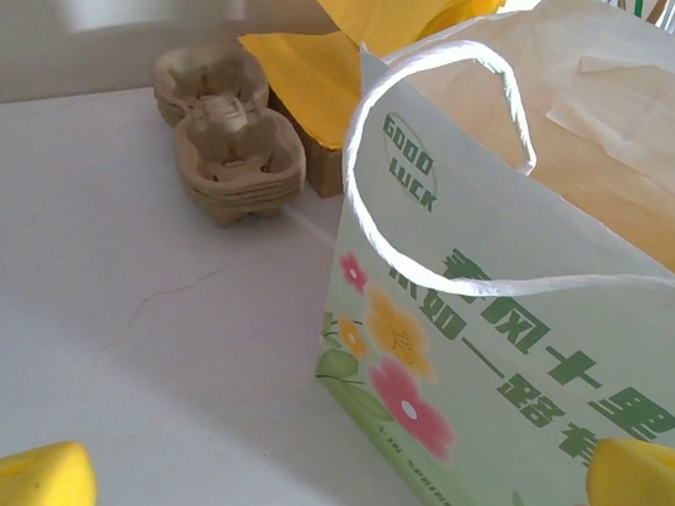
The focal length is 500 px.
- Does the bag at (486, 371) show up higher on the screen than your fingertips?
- yes
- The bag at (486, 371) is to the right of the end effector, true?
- yes
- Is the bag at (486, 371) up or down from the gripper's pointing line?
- down
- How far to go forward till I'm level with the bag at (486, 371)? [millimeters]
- 91 mm
